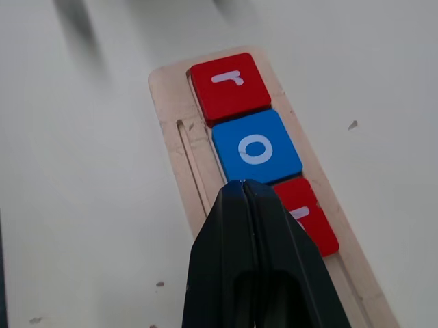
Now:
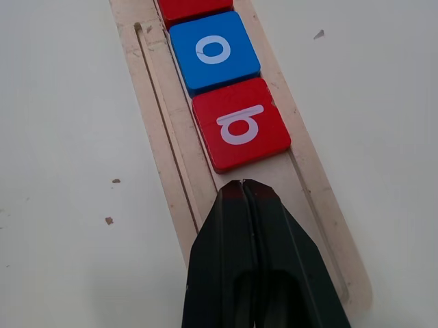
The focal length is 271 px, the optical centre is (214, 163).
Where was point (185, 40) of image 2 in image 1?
[227, 139]
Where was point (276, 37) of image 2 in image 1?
[313, 129]
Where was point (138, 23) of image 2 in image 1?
[180, 120]
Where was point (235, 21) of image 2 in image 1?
[275, 119]
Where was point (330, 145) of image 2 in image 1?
[377, 243]
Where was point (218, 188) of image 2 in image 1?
hidden
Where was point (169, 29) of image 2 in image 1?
[211, 128]
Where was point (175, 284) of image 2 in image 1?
out of view
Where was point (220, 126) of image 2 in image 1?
hidden
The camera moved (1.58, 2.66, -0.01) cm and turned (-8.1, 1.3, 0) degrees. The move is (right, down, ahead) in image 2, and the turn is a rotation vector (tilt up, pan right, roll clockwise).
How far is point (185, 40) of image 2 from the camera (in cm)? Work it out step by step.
In image 1: (227, 139)
Lens distortion: small
Corrected for the turn = (227, 139) rotated by (8.1, -1.3, 0) degrees = (221, 100)
Parallax in y = 100 - 40 = 60 px
Pixels from centre = 100 - 163 = -63 px
Depth = (focal length × move down - pixels from centre × move ahead) / parallax = (271 × 2.66 - (-63) × (-0.01)) / 60 = (720.86 - 0.63) / 60 = 720.23 / 60 = 12.0 cm
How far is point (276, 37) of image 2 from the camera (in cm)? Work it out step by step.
In image 1: (313, 129)
Lens distortion: small
Corrected for the turn = (313, 129) rotated by (8.1, -1.3, 0) degrees = (309, 90)
Parallax in y = 90 - 37 = 53 px
Pixels from centre = 90 - 163 = -73 px
Depth = (focal length × move down - pixels from centre × move ahead) / parallax = (271 × 2.66 - (-73) × (-0.01)) / 53 = (720.86 - 0.73) / 53 = 720.13 / 53 = 13.6 cm
